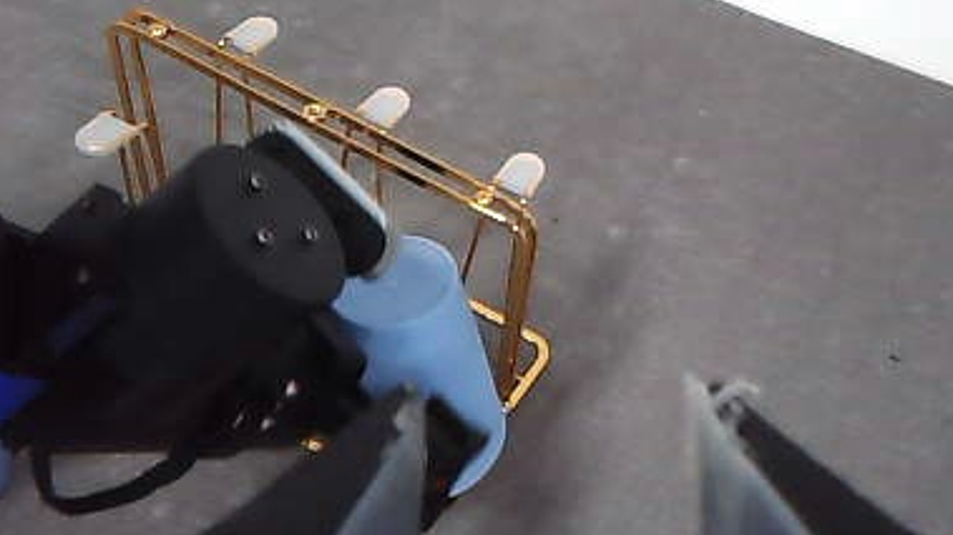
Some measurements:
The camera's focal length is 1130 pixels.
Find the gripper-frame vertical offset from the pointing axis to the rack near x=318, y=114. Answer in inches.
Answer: down: 3.0
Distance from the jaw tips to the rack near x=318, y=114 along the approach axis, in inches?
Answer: 14.4
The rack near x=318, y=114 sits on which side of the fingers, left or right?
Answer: left
